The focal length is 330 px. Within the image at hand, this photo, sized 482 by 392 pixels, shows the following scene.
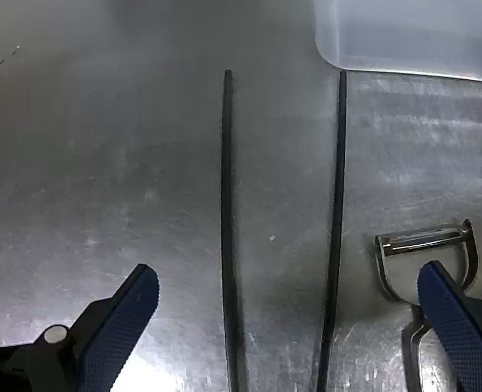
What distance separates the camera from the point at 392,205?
18.8 cm

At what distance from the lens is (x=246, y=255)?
198 millimetres

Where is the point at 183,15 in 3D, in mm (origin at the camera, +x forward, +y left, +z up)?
(283, 60, 170)

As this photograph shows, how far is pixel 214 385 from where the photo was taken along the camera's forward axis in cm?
17.7

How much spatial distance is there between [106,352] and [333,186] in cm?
16.1

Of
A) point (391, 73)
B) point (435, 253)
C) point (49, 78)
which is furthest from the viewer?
point (49, 78)

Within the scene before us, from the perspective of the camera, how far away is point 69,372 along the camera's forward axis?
0.067 m

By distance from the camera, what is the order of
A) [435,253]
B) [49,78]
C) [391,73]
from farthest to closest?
[49,78]
[391,73]
[435,253]

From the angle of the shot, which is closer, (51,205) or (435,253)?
(435,253)

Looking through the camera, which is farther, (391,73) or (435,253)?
(391,73)

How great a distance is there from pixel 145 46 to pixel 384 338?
297 mm

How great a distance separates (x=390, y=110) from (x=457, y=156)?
0.187 feet

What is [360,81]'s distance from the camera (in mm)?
220

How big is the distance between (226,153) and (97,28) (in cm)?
23.1

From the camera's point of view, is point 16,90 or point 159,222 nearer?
point 159,222

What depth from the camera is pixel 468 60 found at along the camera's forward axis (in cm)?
18.4

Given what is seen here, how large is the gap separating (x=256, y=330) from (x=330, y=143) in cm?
12.6

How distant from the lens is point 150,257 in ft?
0.693

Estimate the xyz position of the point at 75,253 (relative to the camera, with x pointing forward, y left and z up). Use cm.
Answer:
(22.5, 12.4, -4.3)

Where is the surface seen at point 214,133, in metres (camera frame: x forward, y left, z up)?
(0.230, 0.019, 0.043)

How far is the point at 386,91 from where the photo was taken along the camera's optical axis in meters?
0.213

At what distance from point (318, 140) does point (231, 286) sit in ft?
0.353

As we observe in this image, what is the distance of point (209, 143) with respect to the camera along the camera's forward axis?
229 millimetres
